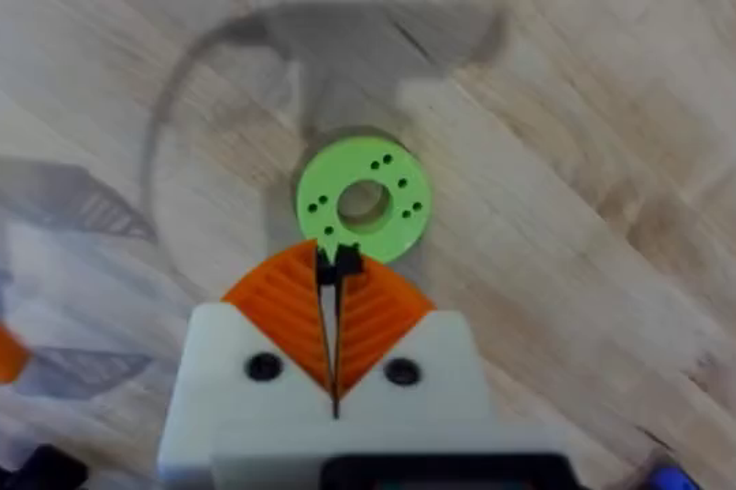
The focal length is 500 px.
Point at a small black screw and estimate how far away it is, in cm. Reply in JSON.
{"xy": [265, 366], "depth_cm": 14.4}
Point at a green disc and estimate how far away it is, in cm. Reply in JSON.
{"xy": [361, 158], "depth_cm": 31.2}
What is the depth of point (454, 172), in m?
0.341
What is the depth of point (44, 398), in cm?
38.0
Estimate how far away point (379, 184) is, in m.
0.337
